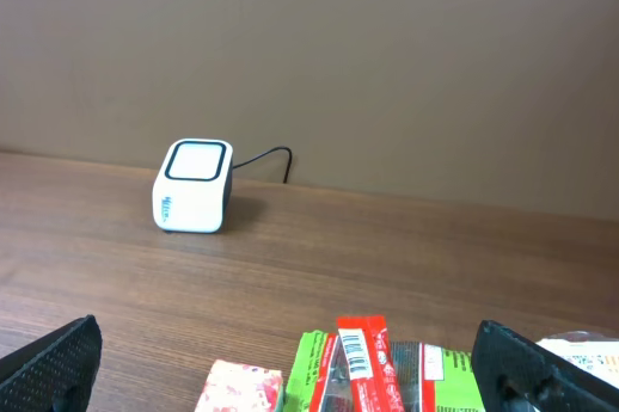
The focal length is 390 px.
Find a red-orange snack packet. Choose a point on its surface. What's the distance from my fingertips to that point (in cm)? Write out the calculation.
Where the fingertips would meet: pixel (286, 338), depth: about 9.5 cm
Red-orange snack packet: pixel (363, 332), depth: about 26.0 cm
Forward = object depth - fingertip depth = 26.0 - 9.5 = 16.5 cm
Right of the fingertips: about 5.2 cm
Down from the fingertips: about 5.7 cm
Total distance = sqrt(forward^2 + right^2 + down^2) = sqrt(16.5^2 + 5.2^2 + 5.7^2) = 18.2 cm
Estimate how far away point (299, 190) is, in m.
0.621
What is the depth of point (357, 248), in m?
0.473
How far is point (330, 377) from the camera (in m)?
0.274
